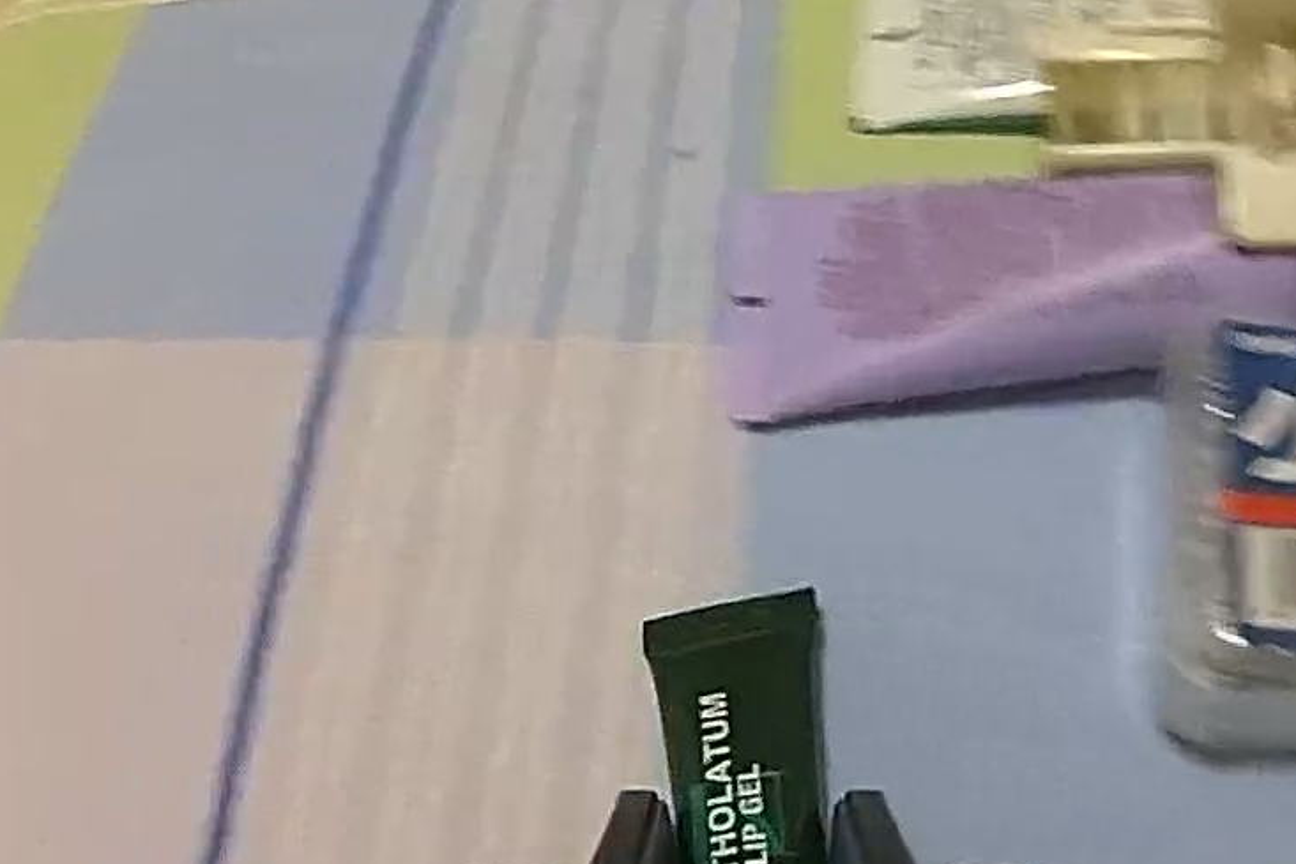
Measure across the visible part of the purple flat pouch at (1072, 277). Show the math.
Actual size ≈ 3.3 cm
Opposite edges: (1059, 177), (1086, 380)
Size in pixels = √((1086 - 1059)² + (380 - 177)²) = 205 px
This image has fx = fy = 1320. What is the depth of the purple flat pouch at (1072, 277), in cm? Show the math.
Distance from the camera = focal length × actual size / size in pixels = 1320 × 3.3 / 205 = 21.2 cm
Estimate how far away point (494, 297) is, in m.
0.23
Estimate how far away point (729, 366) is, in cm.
21.4
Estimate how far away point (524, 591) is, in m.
0.20
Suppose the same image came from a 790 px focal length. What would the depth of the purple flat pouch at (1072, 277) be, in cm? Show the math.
Distance from the camera = focal length × actual size / size in pixels = 790 × 3.3 / 205 = 12.7 cm
